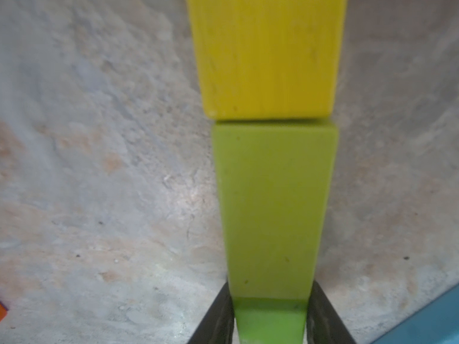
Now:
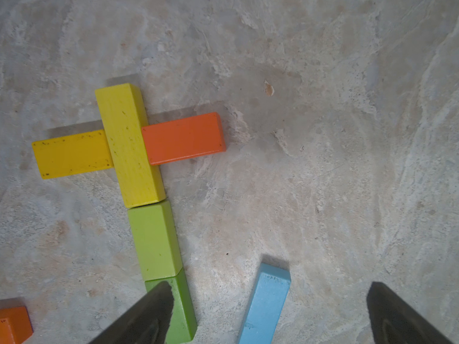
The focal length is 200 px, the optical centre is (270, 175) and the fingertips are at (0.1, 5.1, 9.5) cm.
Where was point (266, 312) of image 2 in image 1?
out of view
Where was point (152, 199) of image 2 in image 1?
[312, 107]
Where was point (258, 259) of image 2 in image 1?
out of view
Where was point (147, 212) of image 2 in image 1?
[284, 138]
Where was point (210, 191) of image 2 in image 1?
[454, 109]
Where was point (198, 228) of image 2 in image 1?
[371, 200]
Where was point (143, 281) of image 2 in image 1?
[214, 274]
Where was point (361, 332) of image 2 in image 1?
out of view
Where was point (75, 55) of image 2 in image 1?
out of view
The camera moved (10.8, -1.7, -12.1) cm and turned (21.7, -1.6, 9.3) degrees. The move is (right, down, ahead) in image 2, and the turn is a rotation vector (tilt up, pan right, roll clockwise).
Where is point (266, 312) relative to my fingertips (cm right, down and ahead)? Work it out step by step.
Same point in image 1: out of view, so can't triangulate
Estimated depth ~ 18.0 cm
Right of the camera ~ -0.3 cm
Down from the camera ~ 11.4 cm
From the fingertips = (right, down, depth) - fingertips = (-0.3, 11.4, 18.0) - (0.1, 5.1, 9.5) = (-0.4, 6.3, 8.5) cm
Between the fingers? no
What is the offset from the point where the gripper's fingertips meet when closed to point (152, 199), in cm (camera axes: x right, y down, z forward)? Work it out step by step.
Same point in image 1: (312, 107)
Lens distortion: small
Without the rotation = (312, 107) rotated by (-21.7, 1.6, -9.3) degrees = (310, 179)
Disparity in x = 310 - 152 = 158 px
Pixels from centre = 310 - 270 = 40 px
Depth = (focal length * move right - pixels from centre * move ahead) / disparity = (200 * 10.8 - 40 * (-12.1)) / 158 = (2160 - (-484)) / 158 = 2644 / 158 = 16.7 cm
Right of the camera ~ -9.8 cm
Down from the camera ~ 1.8 cm
From the fingertips = (right, down, depth) - fingertips = (-9.8, 1.8, 16.7) - (0.1, 5.1, 9.5) = (-9.9, -3.3, 7.2) cm
Between the fingers? no
